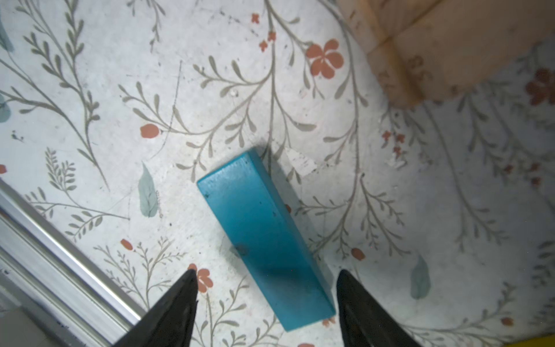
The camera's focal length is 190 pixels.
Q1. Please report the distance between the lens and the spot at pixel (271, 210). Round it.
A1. 4 in

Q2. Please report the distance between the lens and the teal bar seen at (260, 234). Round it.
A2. 4 in

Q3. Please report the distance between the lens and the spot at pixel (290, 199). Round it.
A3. 4 in

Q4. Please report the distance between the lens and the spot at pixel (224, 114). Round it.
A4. 4 in

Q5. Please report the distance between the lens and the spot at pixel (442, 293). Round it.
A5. 4 in

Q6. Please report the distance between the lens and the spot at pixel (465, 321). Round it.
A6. 4 in

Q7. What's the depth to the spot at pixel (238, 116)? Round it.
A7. 4 in

